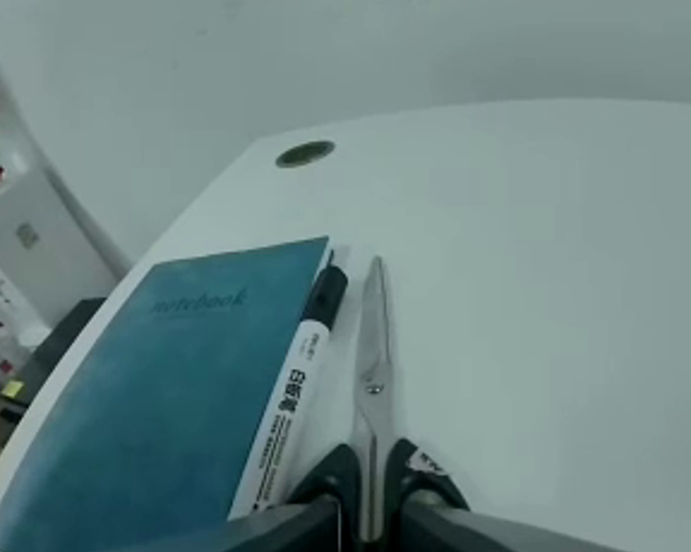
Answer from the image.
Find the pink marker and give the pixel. not in frame
Need depth of the white marker from the camera. Give it in millimeters. Just the number. 143
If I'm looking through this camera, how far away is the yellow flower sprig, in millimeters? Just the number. yellow flower sprig not visible
The scissors at 368,339 vs the spot at pixel 682,502: how much deeper into the scene is the first, in millimeters? Just the number. 91
Range to the spot at pixel 608,243, in millimeters? Just the number. 179
